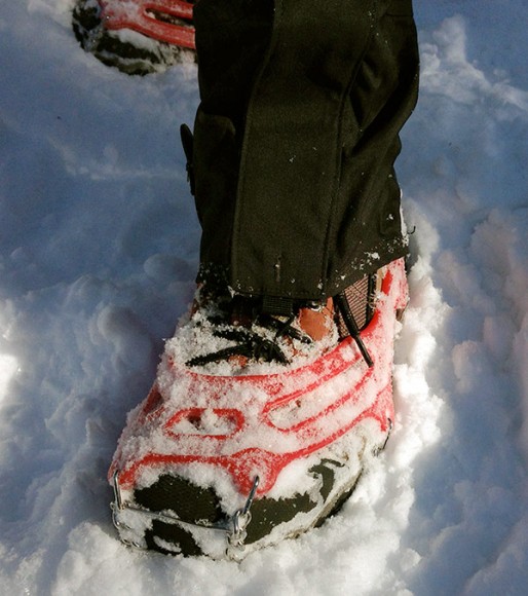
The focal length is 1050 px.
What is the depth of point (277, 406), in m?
0.641
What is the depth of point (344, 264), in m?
0.625
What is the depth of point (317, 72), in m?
0.579
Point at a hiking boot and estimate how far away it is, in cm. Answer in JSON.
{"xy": [257, 420], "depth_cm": 63.0}
